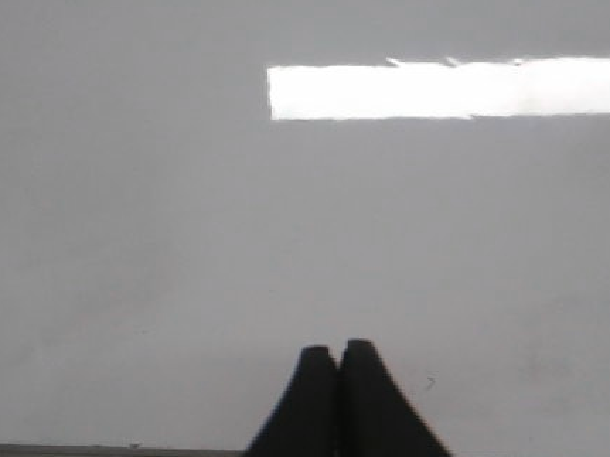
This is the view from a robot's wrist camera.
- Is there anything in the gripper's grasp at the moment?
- No, it doesn't appear to be holding anything.
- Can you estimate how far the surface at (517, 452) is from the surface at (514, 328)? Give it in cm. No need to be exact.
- about 4 centimetres
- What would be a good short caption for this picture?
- Dark gripper facing a blank pale surface
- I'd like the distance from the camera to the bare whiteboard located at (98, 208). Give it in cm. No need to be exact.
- about 28 centimetres
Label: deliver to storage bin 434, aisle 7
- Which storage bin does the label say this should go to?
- It should go to storage bin 434.
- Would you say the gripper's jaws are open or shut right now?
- Shut, or very nearly so
